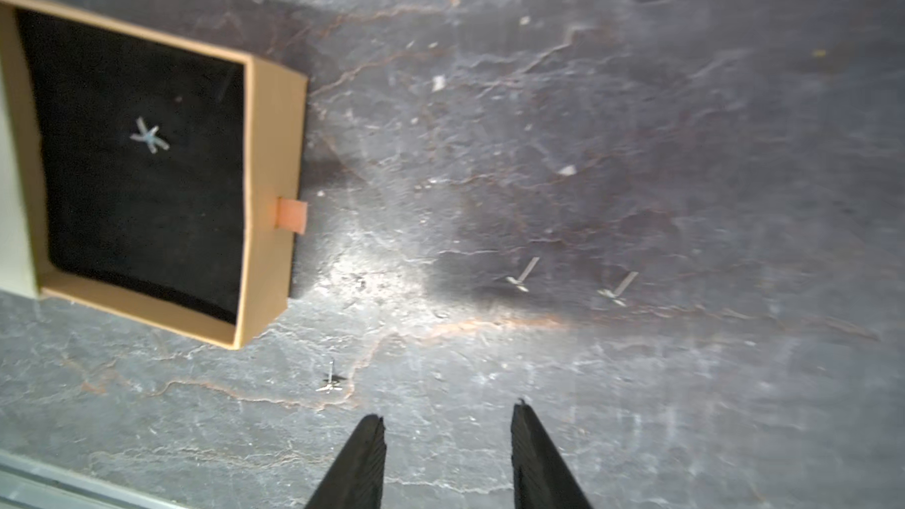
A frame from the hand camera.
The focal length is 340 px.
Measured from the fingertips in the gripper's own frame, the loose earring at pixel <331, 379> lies 0.053 m to the left, 0.032 m down and 0.052 m forward.
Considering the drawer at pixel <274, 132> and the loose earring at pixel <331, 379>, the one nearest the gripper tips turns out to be the loose earring.
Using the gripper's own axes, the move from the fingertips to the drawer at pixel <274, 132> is 0.054 m to the left, 0.072 m up and 0.048 m forward.
